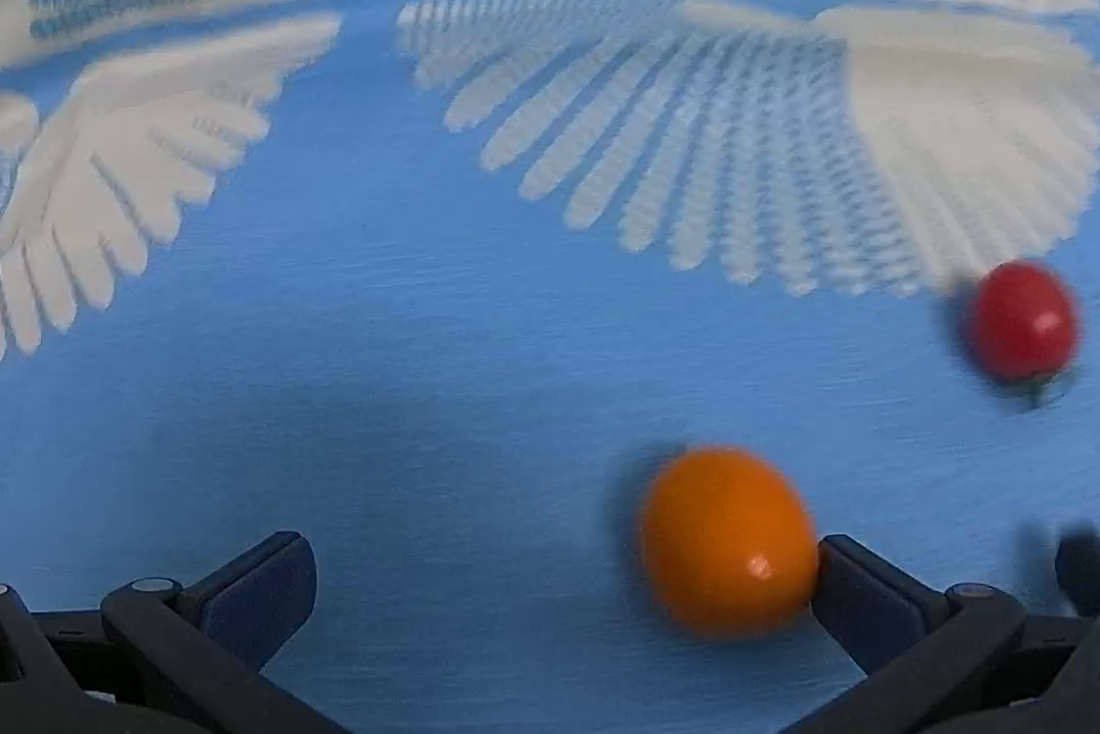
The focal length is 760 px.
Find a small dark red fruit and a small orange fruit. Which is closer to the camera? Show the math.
Small dark red fruit: at (1021, 317), depth ≈ 16.6 cm
Small orange fruit: at (727, 534), depth ≈ 13.7 cm
Compare the depths: 13.7 < 16.6
Answer: small orange fruit
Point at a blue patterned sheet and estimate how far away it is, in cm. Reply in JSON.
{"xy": [386, 129], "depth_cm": 21.9}
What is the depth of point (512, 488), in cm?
16.9
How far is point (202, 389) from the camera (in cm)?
18.2
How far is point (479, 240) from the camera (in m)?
0.20
